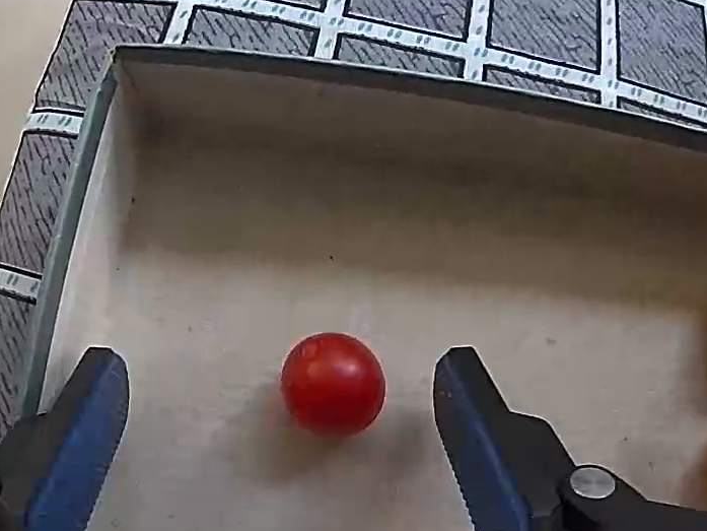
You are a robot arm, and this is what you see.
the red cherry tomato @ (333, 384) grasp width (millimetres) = 21
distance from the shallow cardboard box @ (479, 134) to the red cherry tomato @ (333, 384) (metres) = 0.061
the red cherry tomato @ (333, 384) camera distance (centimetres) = 11.7
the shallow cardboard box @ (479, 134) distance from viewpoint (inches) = 5.1
